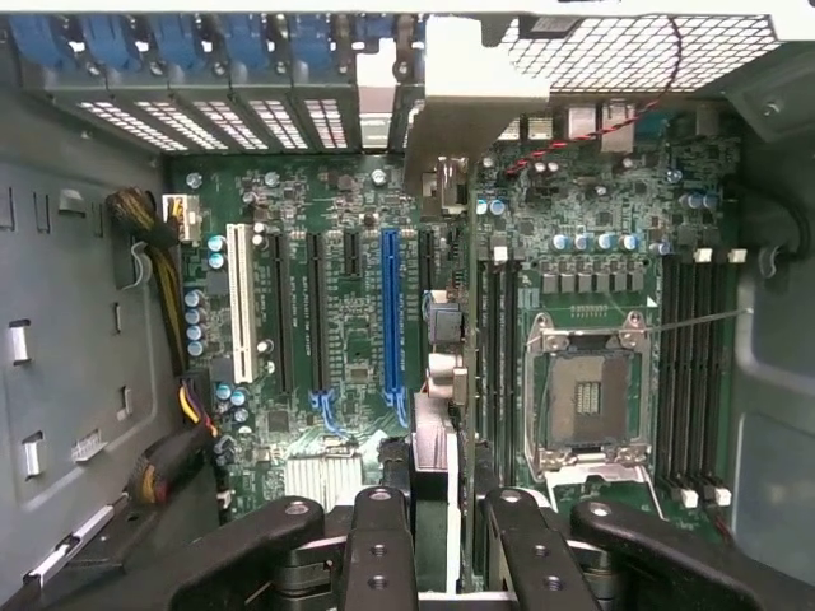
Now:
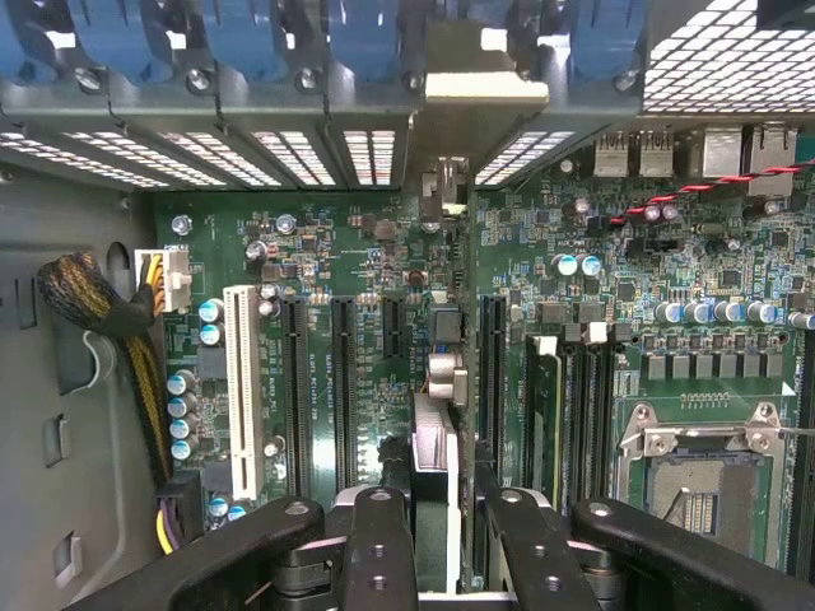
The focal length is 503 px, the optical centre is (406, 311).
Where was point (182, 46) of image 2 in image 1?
[210, 50]
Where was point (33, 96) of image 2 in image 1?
[125, 78]
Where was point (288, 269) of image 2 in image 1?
[273, 212]
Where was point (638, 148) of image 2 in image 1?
[526, 119]
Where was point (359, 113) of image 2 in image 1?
[313, 87]
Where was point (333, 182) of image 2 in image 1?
[305, 146]
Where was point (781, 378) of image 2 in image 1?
[645, 293]
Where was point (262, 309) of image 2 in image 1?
[255, 241]
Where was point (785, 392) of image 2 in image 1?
[649, 304]
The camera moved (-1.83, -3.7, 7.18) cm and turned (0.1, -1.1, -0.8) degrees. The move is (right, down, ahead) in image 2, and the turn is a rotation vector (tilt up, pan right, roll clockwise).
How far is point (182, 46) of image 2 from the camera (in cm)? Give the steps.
Match in image 1: (210, 50)
Lens distortion: small
Without the rotation = (210, 50) rotated by (-0.1, 1.1, 0.8) degrees = (225, 50)
Parallax in x = 225 − 182 = 43 px
Pixels from centre = 225 − 406 = -181 px
Depth = (focal length × move right − pixels from centre × move ahead) ÷ parallax = (503 × (-1.83) − (-181) × 7.18) ÷ 43 = (-920.49 − (-1299.58)) ÷ 43 = 379.09 ÷ 43 = 8.8 cm
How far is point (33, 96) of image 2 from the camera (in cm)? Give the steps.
Match in image 1: (125, 78)
Lens distortion: small
Without the rotation = (125, 78) rotated by (-0.1, 1.1, 0.8) degrees = (141, 78)
Parallax in x = 141 − 33 = 108 px
Pixels from centre = 141 − 406 = -265 px
Depth = (focal length × move right − pixels from centre × move ahead) ÷ parallax = (503 × (-1.83) − (-265) × 7.18) ÷ 108 = (-920.49 − (-1902.7)) ÷ 108 = 982.21 ÷ 108 = 9.1 cm
